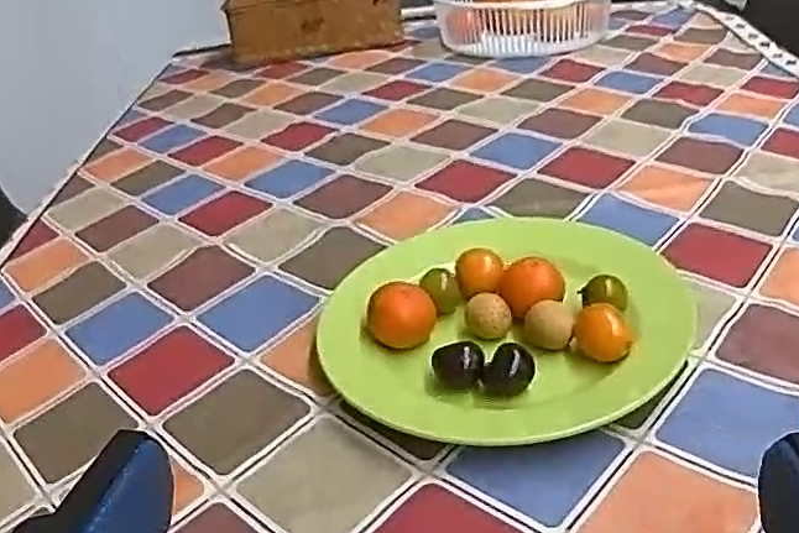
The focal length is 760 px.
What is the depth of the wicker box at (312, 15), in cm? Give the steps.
Real size ≈ 24.5 cm
Edge pixels: (229, 28), (397, 3)
Size in the image = √((397 - 229)² + (28 - 3)²) = 170 px
Distance = focal length · real size / size in the image = 760 · 24.5 / 170 = 109.5 cm
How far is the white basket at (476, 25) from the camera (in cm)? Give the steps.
Real size ≈ 23.3 cm
Edge pixels: (435, 12), (609, 12)
Size in the image = 609 - 435 = 174 px
Distance = focal length · real size / size in the image = 760 · 23.3 / 174 = 101.8 cm
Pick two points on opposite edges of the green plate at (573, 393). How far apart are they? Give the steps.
Real size ≈ 21.8 cm
Edge pixels: (317, 332), (695, 332)
Size in the image = 695 - 317 = 378 px
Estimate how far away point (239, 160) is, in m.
0.75
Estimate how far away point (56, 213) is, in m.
0.68
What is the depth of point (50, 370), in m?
0.46
